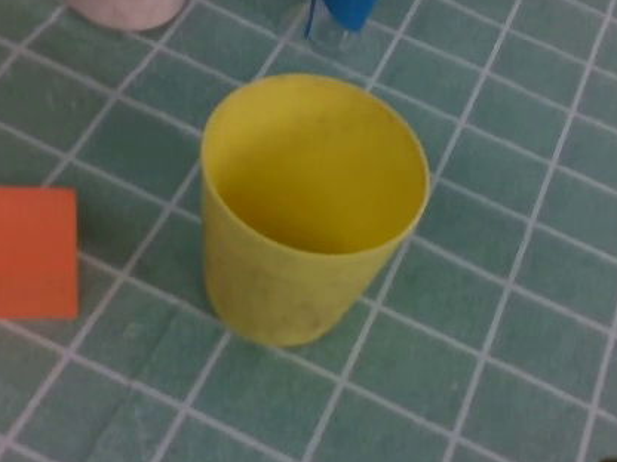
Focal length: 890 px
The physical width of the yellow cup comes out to 7.5 cm.
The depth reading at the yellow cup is 36.6 cm.
